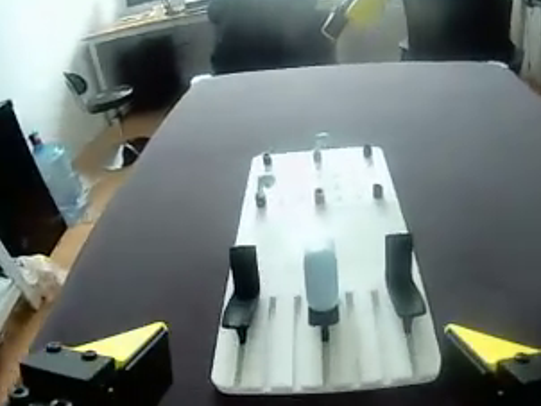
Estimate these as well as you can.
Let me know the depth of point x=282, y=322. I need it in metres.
Point x=282, y=322 sits about 0.271 m away.
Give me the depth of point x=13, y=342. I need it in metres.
Estimated at 1.165 m.
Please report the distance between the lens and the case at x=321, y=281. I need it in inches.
Roughly 9.6 in from the viewpoint.
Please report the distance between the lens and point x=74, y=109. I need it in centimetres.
217.7 cm.
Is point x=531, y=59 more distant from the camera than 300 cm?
No.
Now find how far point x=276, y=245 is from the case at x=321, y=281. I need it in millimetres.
It's about 98 mm.
